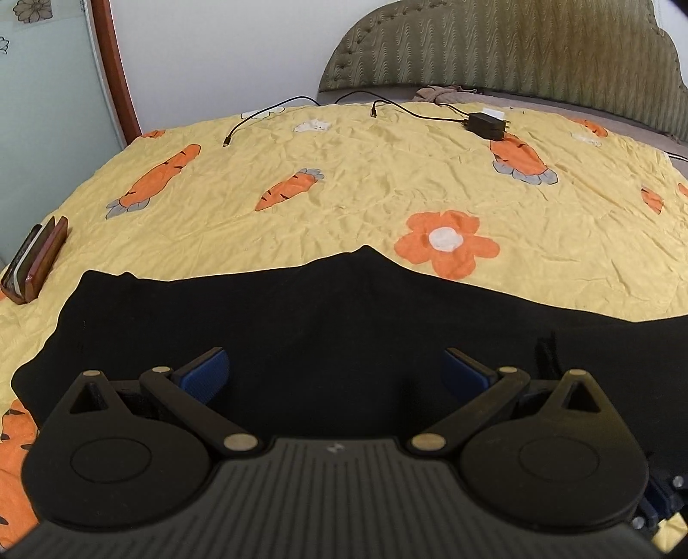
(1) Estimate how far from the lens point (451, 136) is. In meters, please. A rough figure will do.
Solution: 0.47 m
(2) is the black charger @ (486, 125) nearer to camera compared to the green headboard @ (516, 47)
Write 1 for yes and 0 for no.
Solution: 1
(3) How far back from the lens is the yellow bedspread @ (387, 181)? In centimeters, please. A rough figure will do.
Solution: 37 cm
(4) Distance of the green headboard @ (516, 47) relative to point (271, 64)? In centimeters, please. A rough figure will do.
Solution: 86 cm
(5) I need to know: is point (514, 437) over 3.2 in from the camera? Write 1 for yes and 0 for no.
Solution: 0
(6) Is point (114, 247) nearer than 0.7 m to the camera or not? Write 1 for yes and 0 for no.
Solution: 1
